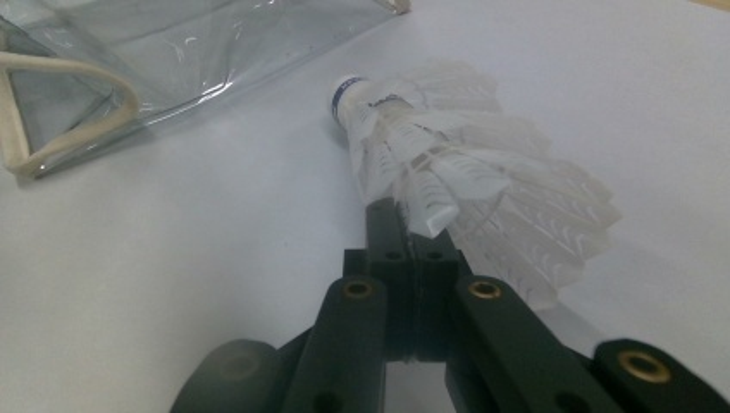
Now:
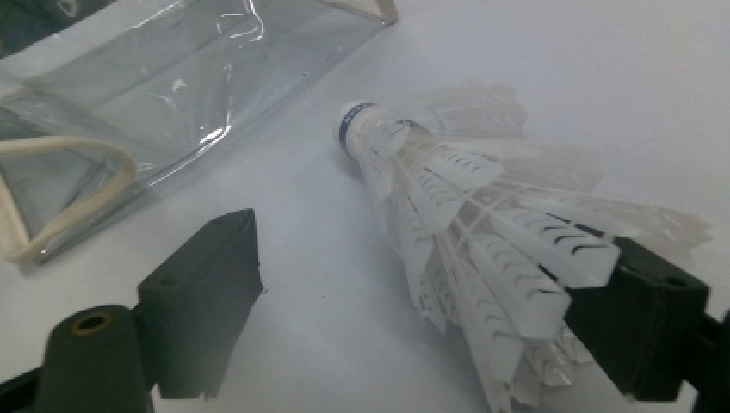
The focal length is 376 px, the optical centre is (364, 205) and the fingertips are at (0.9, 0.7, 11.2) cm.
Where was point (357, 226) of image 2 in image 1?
[332, 186]
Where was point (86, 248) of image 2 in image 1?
[81, 171]
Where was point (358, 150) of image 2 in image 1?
[343, 117]
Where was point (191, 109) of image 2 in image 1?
[198, 62]
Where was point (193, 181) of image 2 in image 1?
[189, 127]
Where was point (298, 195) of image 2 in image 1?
[284, 153]
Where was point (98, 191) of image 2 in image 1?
[100, 121]
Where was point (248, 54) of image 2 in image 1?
[260, 19]
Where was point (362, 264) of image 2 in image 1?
[328, 219]
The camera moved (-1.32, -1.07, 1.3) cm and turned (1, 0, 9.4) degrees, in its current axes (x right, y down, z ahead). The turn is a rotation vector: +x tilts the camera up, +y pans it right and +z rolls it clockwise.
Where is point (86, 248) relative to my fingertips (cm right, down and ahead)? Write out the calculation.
In image 1: (81, 171)
Lens distortion: small
Without the rotation = (81, 171) rotated by (-1, 0, -9.4) degrees = (80, 224)
Disparity in y = 224 - 248 = -24 px
Pixels from centre = 224 - 205 = 19 px
Depth = (focal length · move down - pixels from centre · move ahead) / disparity = (376 · (-1.07) - 19 · 1.3) / (-24) = (-402.32 - 24.7) / (-24) = -427.02 / (-24) = 17.8 cm
Right of the camera ≈ -13.3 cm
Down from the camera ≈ 2.1 cm
From the fingertips = (right, down, depth) - fingertips = (-13.3, 2.1, 17.8) - (0.9, 0.7, 11.2) = (-14.2, 1.4, 6.6) cm
Would the fingertips close on that exact spot? no
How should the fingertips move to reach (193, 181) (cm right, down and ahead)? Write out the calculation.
In image 1: (189, 127)
Lens distortion: small
Without the rotation = (189, 127) rotated by (-1, 0, -9.4) degrees = (180, 163)
Disparity in y = 163 - 181 = -18 px
Pixels from centre = 163 - 205 = -42 px
Depth = (focal length · move down - pixels from centre · move ahead) / disparity = (376 · (-1.07) - (-42) · 1.3) / (-18) = (-402.32 - (-54.6)) / (-18) = -347.72 / (-18) = 19.3 cm
Right of the camera = (x - centre x) · depth / focal length = (193 - 364) · 19.3 / 376 = -8.8 cm
Down from the camera = (y - centre y) · depth / focal length = (181 - 205) · 19.3 / 376 = -1.2 cm
From the fingertips = (right, down, depth) - fingertips = (-8.8, -1.2, 19.3) - (0.9, 0.7, 11.2) = (-9.7, -1.9, 8.1) cm
Would the fingertips close on that exact spot? no
